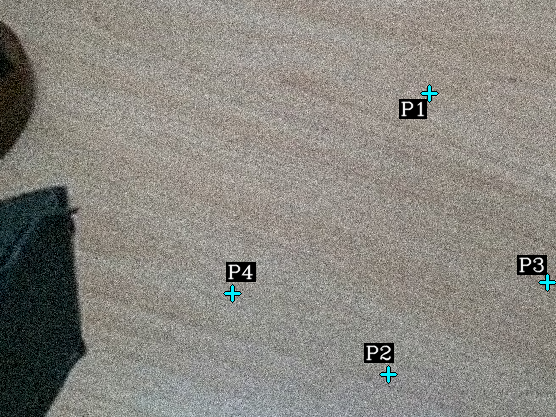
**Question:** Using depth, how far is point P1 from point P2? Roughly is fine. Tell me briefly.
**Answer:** Looks like 11 cm.

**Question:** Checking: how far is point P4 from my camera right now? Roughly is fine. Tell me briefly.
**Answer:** It's about 22 cm away.

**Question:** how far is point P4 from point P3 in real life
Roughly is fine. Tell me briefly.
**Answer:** ~9 cm

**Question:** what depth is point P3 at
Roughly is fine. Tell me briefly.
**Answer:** 21 cm from the camera.

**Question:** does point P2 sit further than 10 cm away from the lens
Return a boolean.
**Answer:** true

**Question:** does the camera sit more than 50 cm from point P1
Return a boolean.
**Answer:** false

